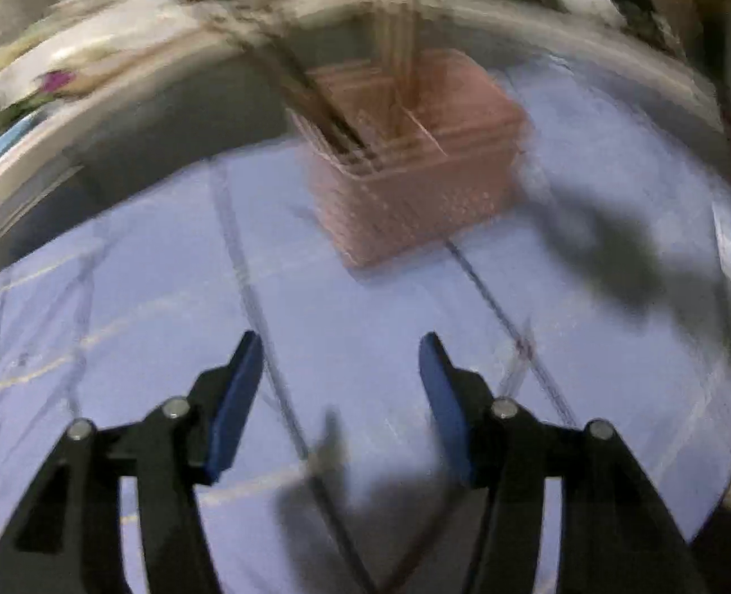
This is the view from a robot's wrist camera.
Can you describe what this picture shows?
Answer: Two dark gripper fingers with blue inner pads are held open above a light blue surface with dark and yellowish lines, with a pink basket of stick-like items beyond them.
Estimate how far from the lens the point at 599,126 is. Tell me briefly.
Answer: Roughly 39.6 centimeters from the viewpoint.
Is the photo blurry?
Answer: Yes, it is blurry.
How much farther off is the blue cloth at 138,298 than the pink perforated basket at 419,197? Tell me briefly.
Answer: Something like 3.3 centimeters.
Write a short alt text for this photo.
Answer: A robot gripper reaches over a blue lined cloth toward a pink basket holding long, thin items.
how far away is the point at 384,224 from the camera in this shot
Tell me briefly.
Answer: 22.5 centimeters, roughly.
